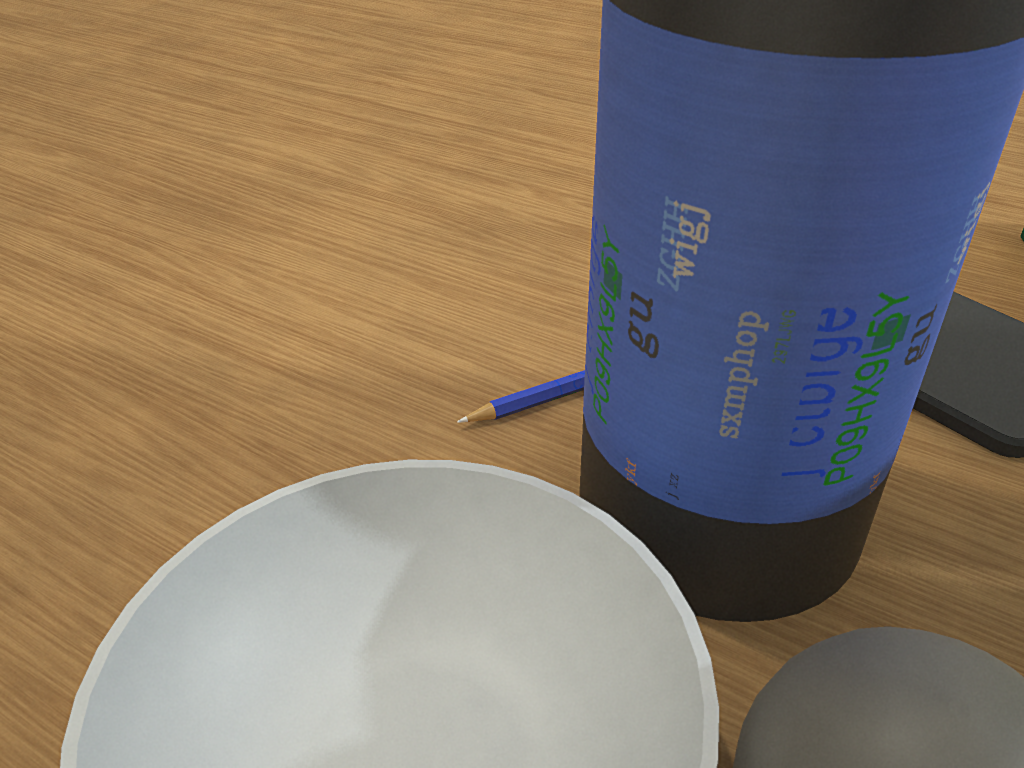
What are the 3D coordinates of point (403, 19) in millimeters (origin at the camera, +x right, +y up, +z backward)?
(-85, 285, -694)

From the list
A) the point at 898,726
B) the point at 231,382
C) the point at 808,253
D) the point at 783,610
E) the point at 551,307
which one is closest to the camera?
the point at 898,726

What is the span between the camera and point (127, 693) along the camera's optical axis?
196 mm

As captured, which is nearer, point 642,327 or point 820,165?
point 820,165

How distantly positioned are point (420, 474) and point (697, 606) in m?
0.085

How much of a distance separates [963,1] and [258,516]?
0.617 ft

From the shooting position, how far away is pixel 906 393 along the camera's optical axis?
0.210 meters

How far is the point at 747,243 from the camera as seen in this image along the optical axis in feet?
0.578

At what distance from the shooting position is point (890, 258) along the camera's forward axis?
176mm

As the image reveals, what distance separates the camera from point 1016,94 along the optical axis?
0.169 meters

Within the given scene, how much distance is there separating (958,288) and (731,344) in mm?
239

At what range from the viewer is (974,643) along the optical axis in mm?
240

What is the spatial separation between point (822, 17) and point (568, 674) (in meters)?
0.159

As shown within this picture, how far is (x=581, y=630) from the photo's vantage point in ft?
0.740

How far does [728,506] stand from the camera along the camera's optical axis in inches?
8.66

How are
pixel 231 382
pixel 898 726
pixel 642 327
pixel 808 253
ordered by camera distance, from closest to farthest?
pixel 898 726 → pixel 808 253 → pixel 642 327 → pixel 231 382

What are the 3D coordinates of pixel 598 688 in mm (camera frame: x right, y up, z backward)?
(21, -74, -216)

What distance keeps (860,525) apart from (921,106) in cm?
12.1

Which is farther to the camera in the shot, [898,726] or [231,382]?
[231,382]

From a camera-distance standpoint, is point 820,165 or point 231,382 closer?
point 820,165

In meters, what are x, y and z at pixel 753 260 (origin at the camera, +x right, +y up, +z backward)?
(0.048, 0.025, -0.178)

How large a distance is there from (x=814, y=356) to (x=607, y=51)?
78mm

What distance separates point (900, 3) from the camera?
0.145 m
